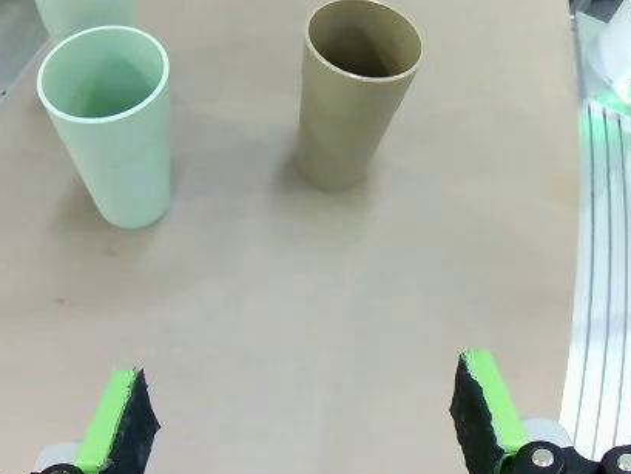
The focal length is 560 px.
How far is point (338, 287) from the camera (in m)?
0.457
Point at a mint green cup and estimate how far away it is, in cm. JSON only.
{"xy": [105, 77], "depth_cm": 40.6}
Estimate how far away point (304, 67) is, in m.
0.395
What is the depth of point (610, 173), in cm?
70.7
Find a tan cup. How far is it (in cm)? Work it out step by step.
Position in the image: (361, 59)
Edges: (302, 92), (401, 99)
Apparent size = sqrt((401 - 302)^2 + (99 - 92)^2) = 99 px
True size ≈ 7.4 cm
Distance = focal length * true size / apparent size = 560 * 7.4 / 99 = 41.9 cm
